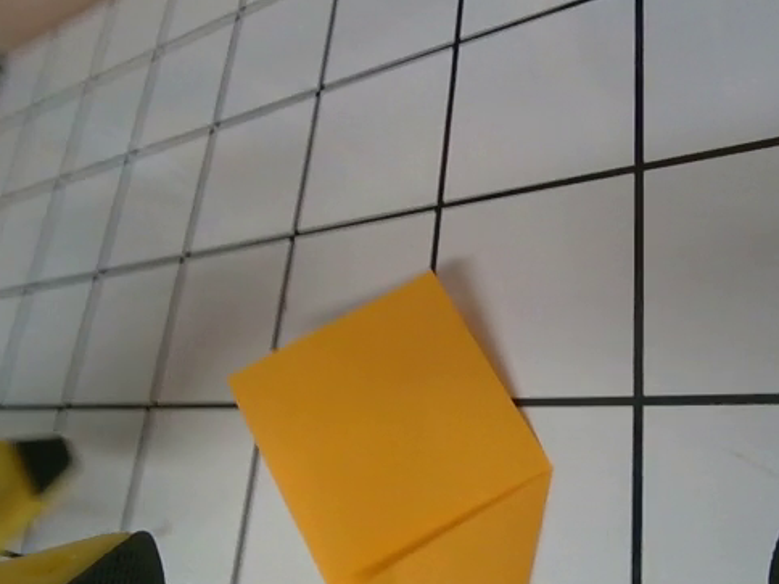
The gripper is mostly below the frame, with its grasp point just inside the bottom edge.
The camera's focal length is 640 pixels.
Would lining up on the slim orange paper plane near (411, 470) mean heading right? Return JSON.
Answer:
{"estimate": false}
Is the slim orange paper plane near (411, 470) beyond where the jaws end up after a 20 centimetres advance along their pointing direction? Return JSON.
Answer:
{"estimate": false}
